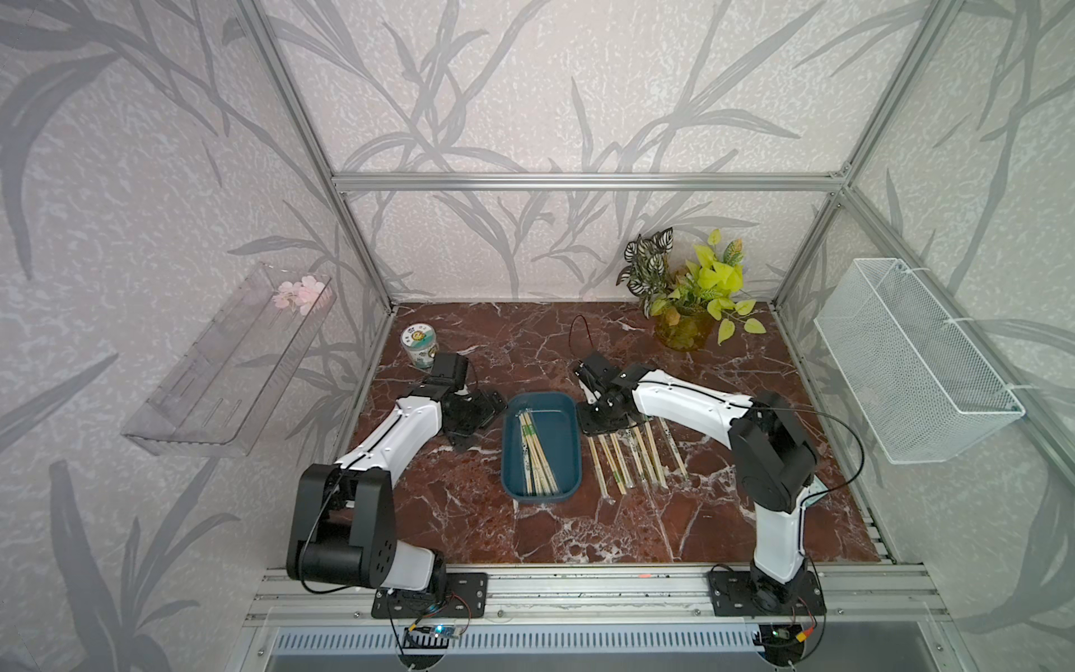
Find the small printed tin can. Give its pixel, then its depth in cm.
(418, 340), 103.2 cm
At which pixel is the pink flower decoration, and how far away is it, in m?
(308, 293), 0.772 m
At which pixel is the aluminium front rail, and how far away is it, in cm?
(877, 595), 76.8 cm
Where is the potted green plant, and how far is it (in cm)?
(682, 302), 98.0 cm
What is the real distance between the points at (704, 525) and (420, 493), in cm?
59.2
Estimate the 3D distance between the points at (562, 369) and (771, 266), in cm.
67.5
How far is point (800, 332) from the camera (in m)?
1.190
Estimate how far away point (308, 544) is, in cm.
41.9
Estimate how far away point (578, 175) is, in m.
0.967
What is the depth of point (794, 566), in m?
0.630
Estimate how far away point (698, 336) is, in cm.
113.1
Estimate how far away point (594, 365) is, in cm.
74.7
